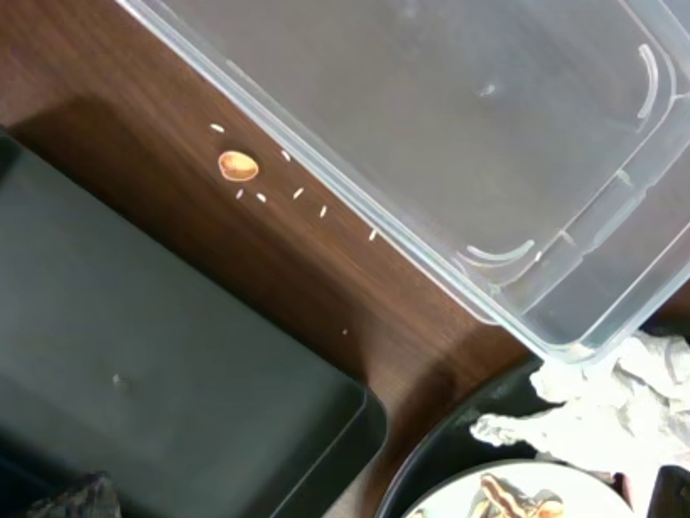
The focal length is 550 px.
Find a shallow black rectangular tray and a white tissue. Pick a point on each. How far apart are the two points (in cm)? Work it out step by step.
Shallow black rectangular tray: pixel (59, 360), depth ≈ 31.2 cm
White tissue: pixel (663, 407), depth ≈ 31.6 cm
Gap in the image plane ≈ 35.0 cm
Depth gap = 31.6 - 31.2 = 0.4 cm
Total distance = sqrt(gap in the image plane^2 + depth gap^2) = sqrt(35.0^2 + 0.4^2) = 35.0 cm
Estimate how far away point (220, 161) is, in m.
0.296
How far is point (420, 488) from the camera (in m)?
0.346
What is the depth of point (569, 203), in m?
0.318
